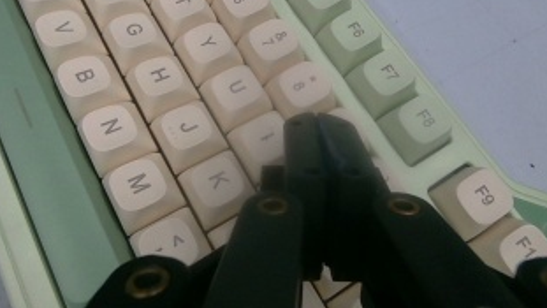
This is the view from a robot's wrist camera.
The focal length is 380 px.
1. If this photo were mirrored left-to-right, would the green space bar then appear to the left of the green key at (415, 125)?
no
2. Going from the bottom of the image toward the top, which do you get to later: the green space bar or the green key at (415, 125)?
the green key
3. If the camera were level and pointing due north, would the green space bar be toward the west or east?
west
